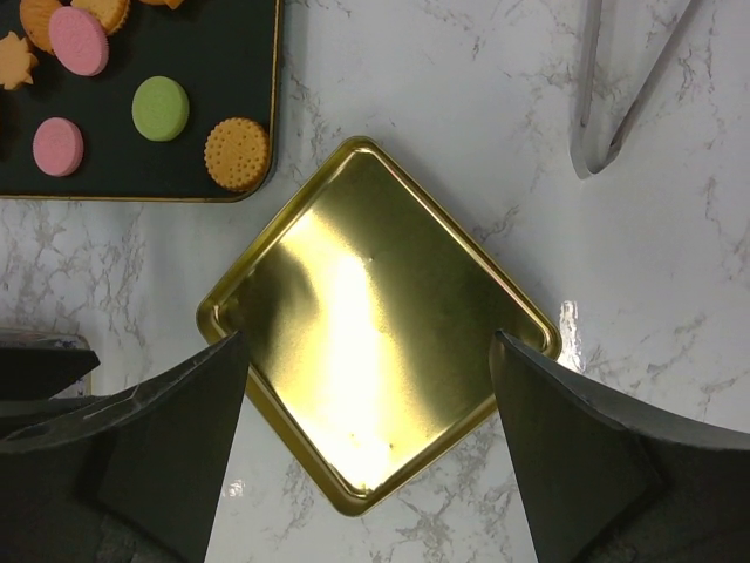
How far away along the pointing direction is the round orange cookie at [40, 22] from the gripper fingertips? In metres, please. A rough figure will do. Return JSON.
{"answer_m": 0.29}

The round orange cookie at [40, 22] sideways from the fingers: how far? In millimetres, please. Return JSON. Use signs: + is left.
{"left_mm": 243}

